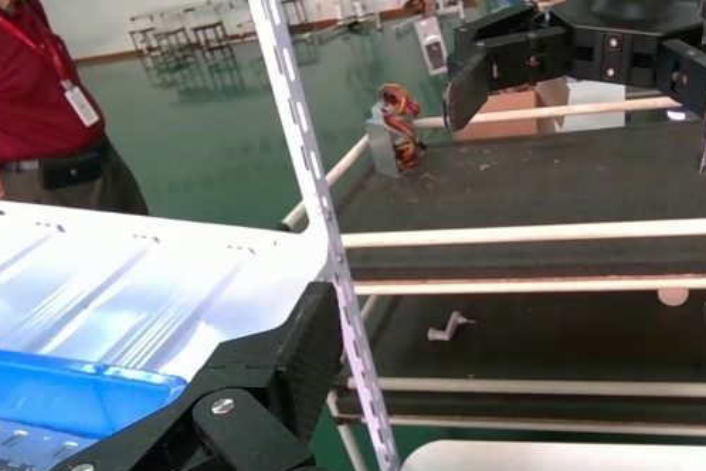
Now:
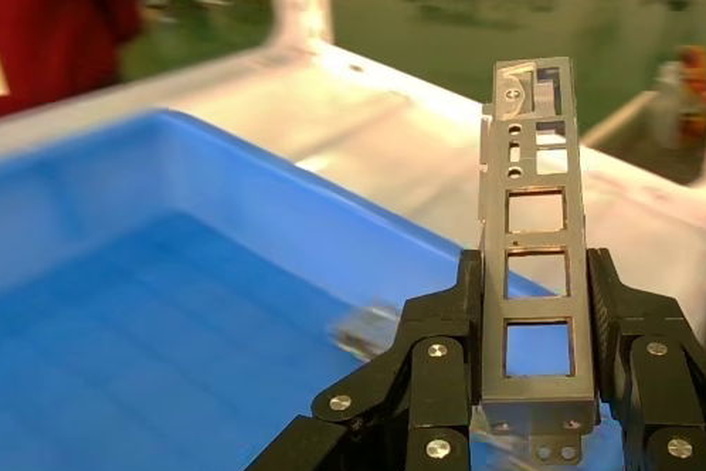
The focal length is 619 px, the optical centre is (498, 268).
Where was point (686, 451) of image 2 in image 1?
on the gripper
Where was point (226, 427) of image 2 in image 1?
out of view
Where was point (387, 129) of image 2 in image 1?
[31, 260]
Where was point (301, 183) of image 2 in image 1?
out of view
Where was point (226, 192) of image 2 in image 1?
out of view
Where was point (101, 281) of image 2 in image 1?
out of view
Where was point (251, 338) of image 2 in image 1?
out of view
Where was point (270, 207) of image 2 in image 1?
out of view
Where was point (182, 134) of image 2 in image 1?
out of view
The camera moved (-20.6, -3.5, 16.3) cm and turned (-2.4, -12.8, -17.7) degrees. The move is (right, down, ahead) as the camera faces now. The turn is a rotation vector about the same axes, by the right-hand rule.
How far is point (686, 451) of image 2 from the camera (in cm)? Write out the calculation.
Same point in image 1: it moves with the camera, so can't triangulate
Estimated depth: about 9.3 cm
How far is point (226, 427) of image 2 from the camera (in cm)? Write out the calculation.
Same point in image 1: out of view, so can't triangulate
Estimated depth: about 29.6 cm
